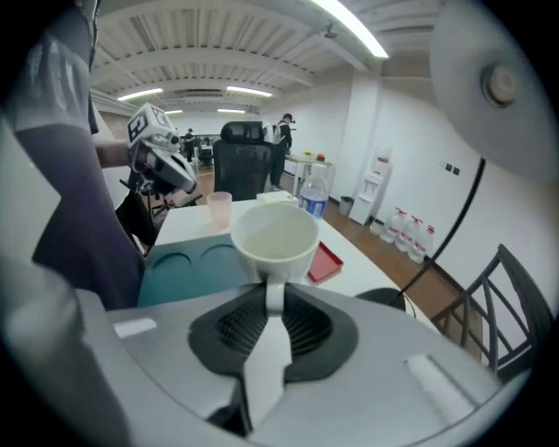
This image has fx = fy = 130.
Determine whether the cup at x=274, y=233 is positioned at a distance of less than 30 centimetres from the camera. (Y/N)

Y.

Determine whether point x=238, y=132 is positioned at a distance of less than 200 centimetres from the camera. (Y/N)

Y.

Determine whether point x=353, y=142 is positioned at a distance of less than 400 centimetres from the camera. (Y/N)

Y.

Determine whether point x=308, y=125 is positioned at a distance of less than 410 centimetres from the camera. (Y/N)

Y.

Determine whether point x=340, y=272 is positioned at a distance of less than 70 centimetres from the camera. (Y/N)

Y.

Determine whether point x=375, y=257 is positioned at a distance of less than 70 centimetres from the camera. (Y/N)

N.

